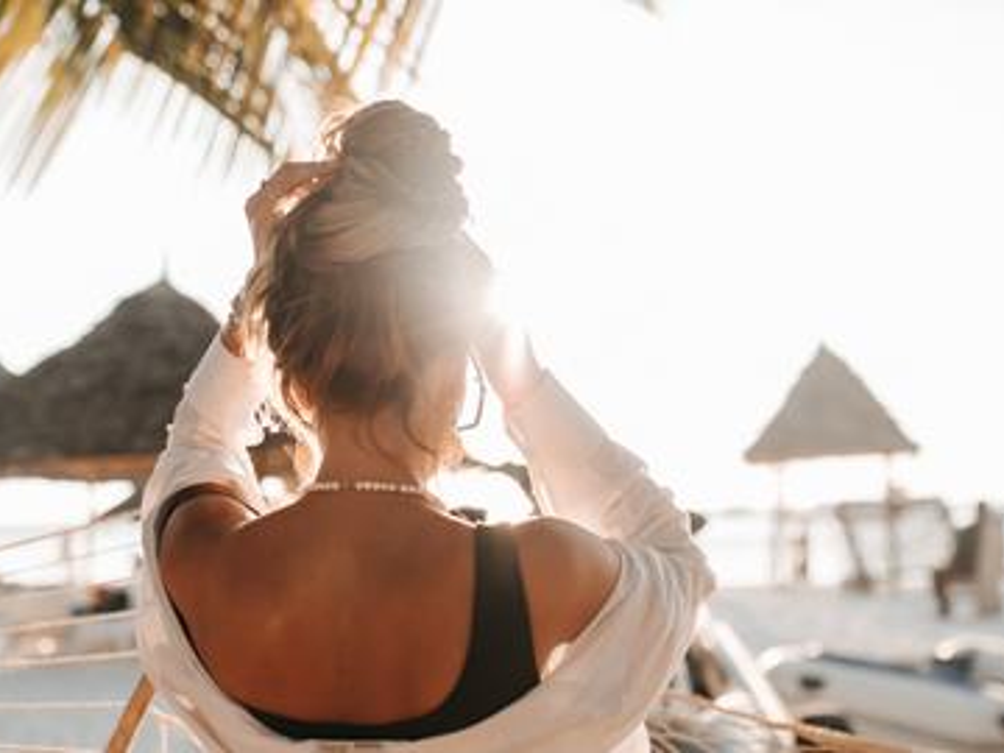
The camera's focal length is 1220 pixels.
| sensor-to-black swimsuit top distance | 1.21 metres |
